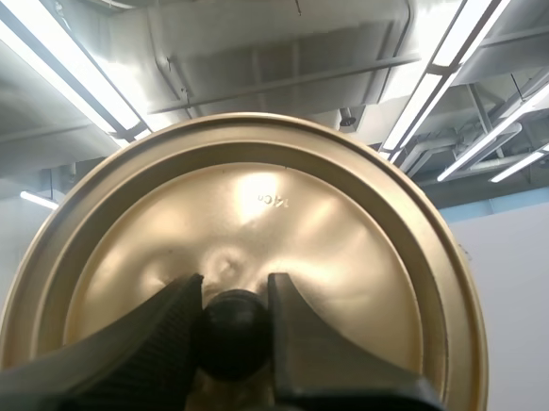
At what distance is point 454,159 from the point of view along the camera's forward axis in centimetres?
460.5

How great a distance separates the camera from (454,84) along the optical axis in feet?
8.508

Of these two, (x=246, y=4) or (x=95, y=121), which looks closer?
(x=246, y=4)

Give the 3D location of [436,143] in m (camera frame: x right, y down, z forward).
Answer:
(1.833, -0.702, 4.129)

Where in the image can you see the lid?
[276, 199]

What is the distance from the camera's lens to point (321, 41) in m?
1.923

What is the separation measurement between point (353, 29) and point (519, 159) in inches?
143.42

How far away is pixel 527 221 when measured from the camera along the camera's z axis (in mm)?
495

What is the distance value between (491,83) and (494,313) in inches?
138.58

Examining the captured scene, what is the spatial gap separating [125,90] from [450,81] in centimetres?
192.9

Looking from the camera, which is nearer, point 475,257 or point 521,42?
point 475,257

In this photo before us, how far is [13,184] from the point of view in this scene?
10.548ft

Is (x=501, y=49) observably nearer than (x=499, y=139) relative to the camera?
Yes

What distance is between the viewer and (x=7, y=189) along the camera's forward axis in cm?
326.6

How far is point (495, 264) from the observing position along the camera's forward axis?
0.483m

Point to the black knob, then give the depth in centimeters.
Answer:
(235, 336), 11.6 centimeters

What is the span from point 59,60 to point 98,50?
28.1 centimetres

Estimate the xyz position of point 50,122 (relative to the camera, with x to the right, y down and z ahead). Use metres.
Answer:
(-1.333, -0.497, 2.153)

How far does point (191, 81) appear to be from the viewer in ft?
6.678
